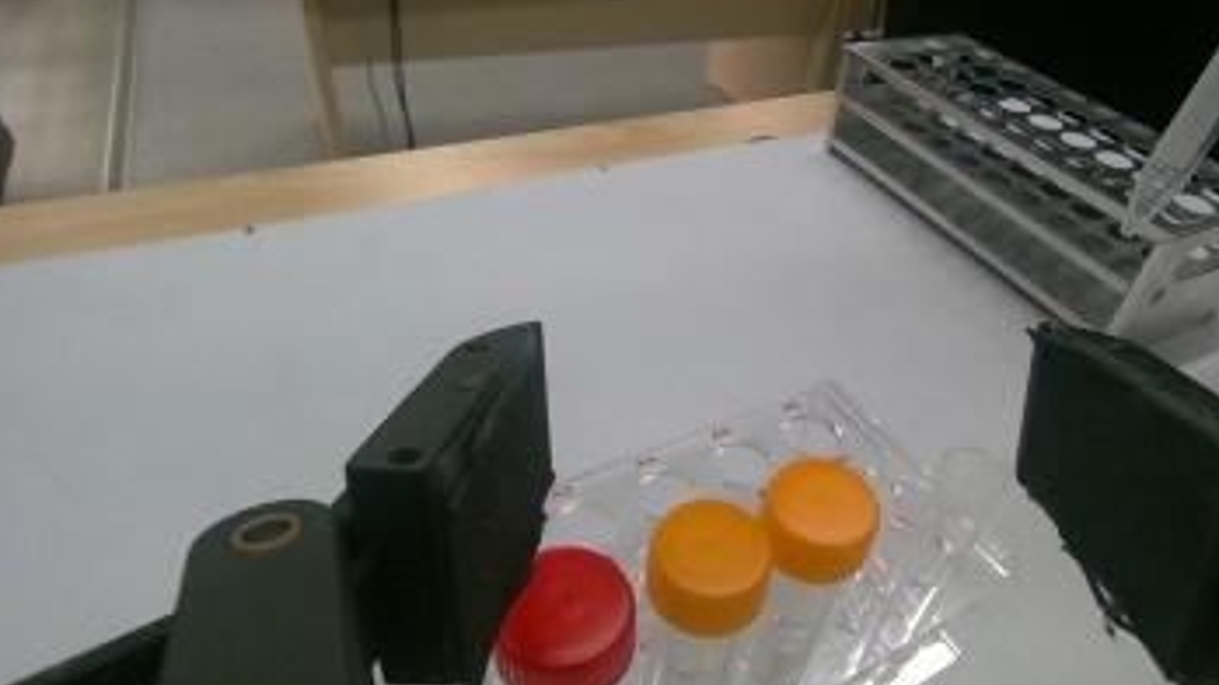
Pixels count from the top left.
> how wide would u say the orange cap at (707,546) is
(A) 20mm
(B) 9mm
A
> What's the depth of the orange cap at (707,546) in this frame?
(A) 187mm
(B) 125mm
B
